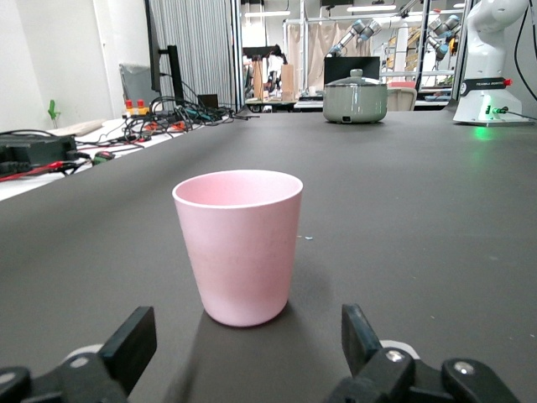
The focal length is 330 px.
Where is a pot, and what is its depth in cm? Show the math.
Location: (355, 98)
Edges: (324, 96), (387, 96)
Size in pixels = 387 - 324 = 63 px
Physical size ≈ 23.3 cm
Depth = focal length · physical size / size in pixels = 330 · 23.3 / 63 = 122.0 cm
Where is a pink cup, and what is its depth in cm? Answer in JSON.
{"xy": [237, 214], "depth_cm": 16.1}
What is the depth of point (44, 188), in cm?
50.3
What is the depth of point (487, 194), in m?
0.413
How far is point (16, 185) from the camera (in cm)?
52.8
